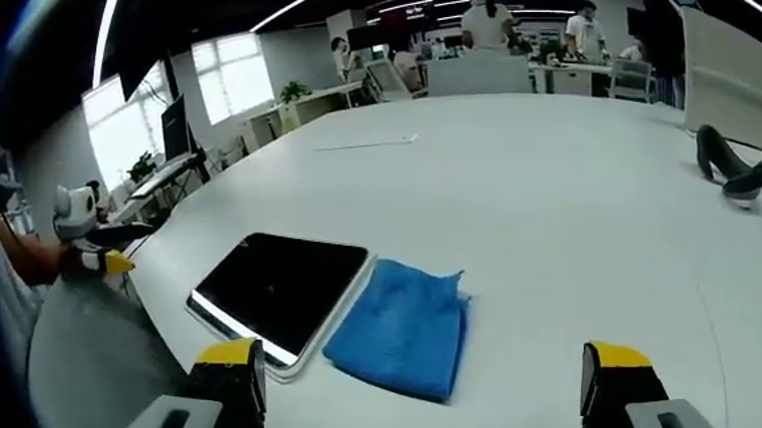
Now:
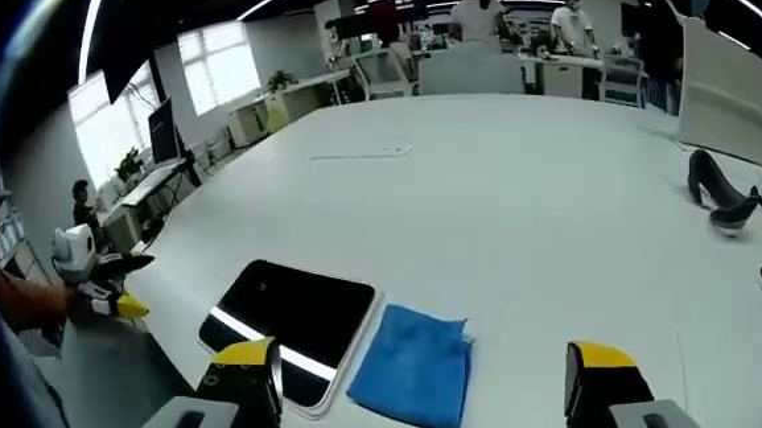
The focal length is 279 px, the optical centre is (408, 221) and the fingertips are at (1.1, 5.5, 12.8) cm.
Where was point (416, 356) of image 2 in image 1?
[404, 313]
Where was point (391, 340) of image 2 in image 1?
[378, 296]
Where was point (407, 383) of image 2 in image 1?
[391, 343]
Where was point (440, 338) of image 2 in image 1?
[432, 294]
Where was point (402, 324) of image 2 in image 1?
[391, 279]
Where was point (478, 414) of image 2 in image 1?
[473, 380]
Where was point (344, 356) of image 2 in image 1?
[326, 316]
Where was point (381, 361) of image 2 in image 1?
[364, 319]
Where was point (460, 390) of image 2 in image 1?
[452, 352]
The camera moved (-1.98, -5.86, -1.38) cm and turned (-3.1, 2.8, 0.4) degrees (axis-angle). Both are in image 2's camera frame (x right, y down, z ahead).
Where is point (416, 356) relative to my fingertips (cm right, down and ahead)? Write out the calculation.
In image 1: (404, 313)
Lens distortion: too large to triangulate
Depth by eye ≈ 22.4 cm
Right of the camera ≈ 0.7 cm
Down from the camera ≈ 11.8 cm
Offset = (right, down, depth) − fingertips = (0.7, 11.8, 22.4) − (1.1, 5.5, 12.8) = (-0.4, 6.3, 9.6) cm
Is that point where the fingertips would close? no
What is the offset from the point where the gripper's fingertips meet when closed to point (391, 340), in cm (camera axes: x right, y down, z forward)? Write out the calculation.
In image 1: (378, 296)
Lens distortion: too large to triangulate
Depth by eye ≈ 24.0 cm
Right of the camera ≈ -1.6 cm
Down from the camera ≈ 10.9 cm
Offset = (right, down, depth) − fingertips = (-1.6, 10.9, 24.0) − (1.1, 5.5, 12.8) = (-2.7, 5.4, 11.2) cm
Is that point where the fingertips would close? no
